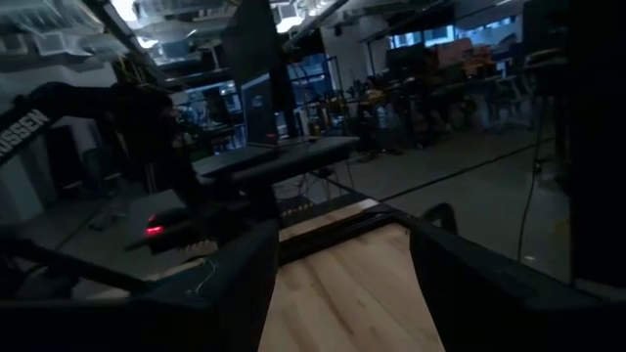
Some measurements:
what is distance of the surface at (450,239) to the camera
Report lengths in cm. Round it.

Approximately 9 centimeters.

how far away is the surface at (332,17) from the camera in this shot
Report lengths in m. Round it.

Approximately 5.11 meters.

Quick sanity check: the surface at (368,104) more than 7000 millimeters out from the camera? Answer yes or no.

No.

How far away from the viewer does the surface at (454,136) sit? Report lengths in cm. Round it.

Approximately 468 centimeters.

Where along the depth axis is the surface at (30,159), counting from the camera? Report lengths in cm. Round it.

Approximately 463 centimeters.

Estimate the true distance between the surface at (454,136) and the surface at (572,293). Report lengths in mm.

Approximately 5066 millimeters.

